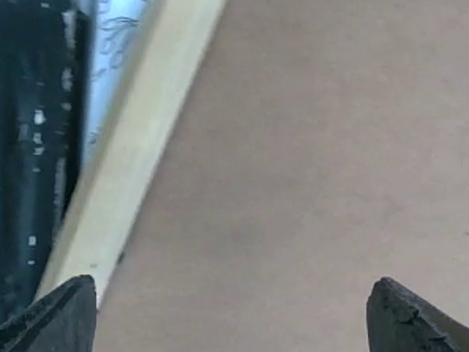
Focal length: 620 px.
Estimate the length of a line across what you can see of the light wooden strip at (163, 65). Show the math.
Real size: about 2.2 cm
Edges: (133, 53), (192, 78)
Apparent size = sqrt((192 - 133)^2 + (78 - 53)^2) = 64 px
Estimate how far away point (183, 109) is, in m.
0.209
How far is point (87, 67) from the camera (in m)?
0.192
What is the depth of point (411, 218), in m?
0.273
